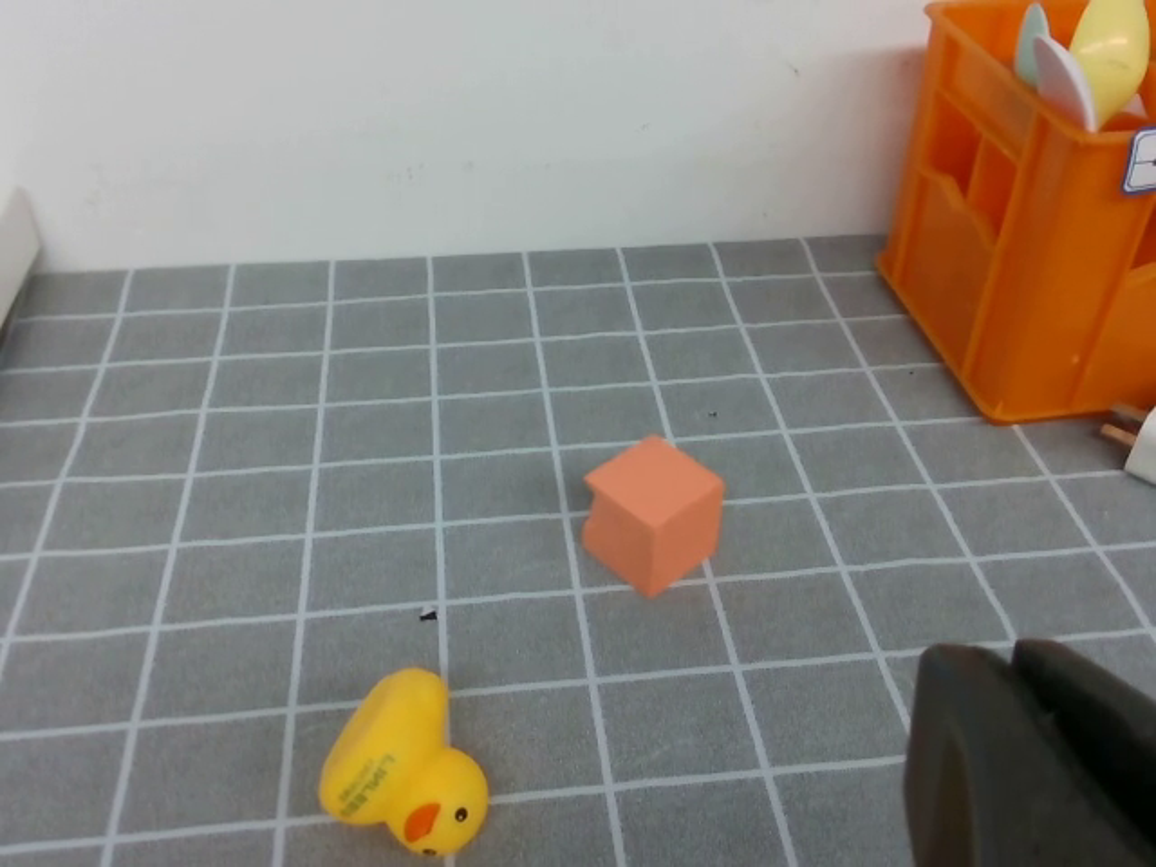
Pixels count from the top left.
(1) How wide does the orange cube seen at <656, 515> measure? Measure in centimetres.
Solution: 5.4
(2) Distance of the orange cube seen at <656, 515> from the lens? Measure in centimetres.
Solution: 38.0
